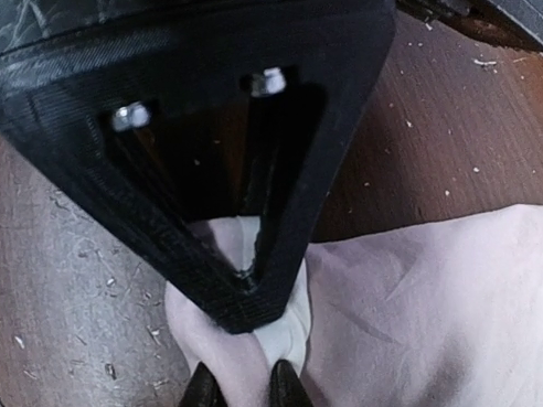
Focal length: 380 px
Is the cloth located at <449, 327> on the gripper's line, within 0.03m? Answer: Nope
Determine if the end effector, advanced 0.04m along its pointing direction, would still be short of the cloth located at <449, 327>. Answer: Nope
